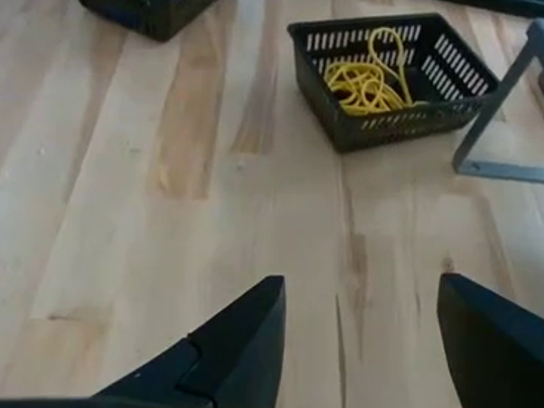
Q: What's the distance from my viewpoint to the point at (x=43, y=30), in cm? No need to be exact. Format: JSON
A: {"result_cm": 42}
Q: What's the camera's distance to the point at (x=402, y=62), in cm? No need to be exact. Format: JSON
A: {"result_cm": 44}
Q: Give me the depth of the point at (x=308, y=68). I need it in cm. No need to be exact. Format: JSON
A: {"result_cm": 38}
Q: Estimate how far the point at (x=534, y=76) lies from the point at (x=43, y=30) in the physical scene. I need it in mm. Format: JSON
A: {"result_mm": 472}
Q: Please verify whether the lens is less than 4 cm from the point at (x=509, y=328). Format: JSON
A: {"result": false}
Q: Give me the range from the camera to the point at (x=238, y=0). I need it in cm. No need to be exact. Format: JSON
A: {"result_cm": 49}
